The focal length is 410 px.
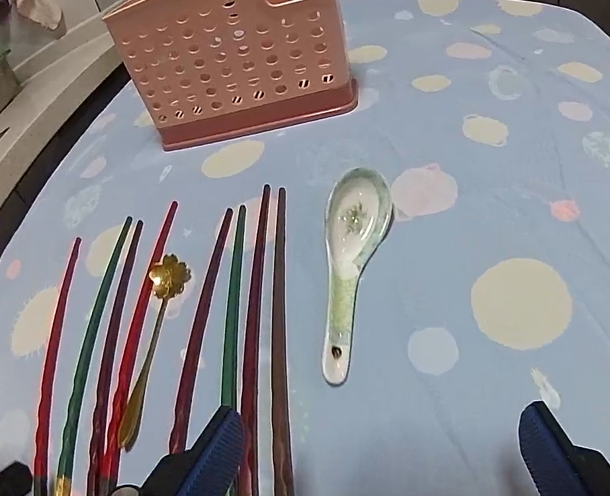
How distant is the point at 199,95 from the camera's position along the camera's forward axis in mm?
329

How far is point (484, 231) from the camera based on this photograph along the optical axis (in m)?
0.215

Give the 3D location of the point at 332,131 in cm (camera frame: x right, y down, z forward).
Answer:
(1.9, -9.1, 31.7)

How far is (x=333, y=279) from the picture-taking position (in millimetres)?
213

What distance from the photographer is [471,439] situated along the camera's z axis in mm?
147

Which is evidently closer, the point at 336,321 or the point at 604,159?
the point at 336,321

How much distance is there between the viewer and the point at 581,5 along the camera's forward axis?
595 mm

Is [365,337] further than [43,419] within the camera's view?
No

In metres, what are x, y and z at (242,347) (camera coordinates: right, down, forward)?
(-0.033, 0.050, 0.209)

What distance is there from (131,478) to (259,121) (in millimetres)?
281

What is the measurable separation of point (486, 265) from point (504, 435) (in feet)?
0.298

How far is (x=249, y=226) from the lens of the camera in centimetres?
26.8

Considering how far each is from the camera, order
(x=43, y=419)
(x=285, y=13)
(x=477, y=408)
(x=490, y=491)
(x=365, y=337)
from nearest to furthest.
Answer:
(x=490, y=491) → (x=477, y=408) → (x=365, y=337) → (x=43, y=419) → (x=285, y=13)

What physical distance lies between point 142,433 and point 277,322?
0.310ft

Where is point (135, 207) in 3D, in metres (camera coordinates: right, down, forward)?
(-0.142, -0.036, 0.326)

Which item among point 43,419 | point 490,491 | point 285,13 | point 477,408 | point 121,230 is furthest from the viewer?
point 121,230

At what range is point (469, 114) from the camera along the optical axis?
29.2 cm

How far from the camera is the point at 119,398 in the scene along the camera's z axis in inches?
8.17

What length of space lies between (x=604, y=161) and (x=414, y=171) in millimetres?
137

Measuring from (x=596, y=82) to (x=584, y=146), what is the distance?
124 mm

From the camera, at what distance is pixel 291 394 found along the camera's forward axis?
184mm

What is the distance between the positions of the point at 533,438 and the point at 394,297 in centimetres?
11.4

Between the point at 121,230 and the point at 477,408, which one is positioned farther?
the point at 121,230
